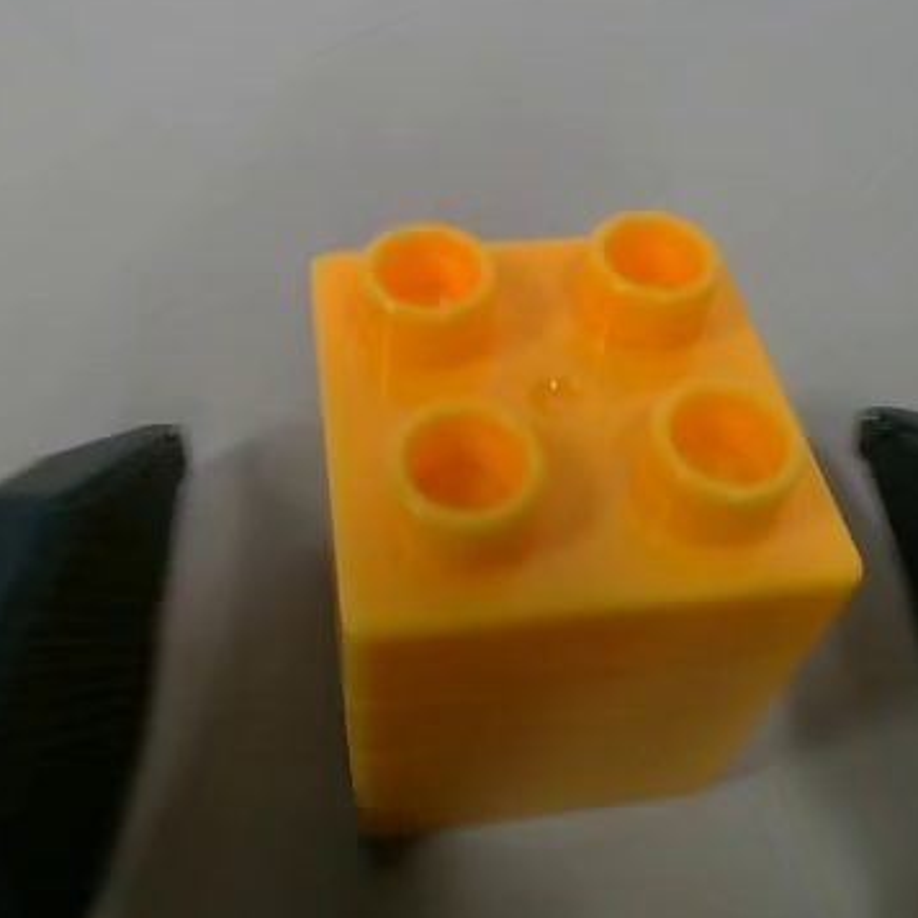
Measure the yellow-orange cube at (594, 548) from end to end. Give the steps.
Real span ≈ 5.0 cm
Edges: (569, 239), (616, 803)
Span in pixels = √((616 − 569)² + (803 − 239)²) = 566 px
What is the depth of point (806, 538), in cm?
7.1
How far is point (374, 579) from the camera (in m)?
0.07
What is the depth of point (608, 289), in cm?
8.1
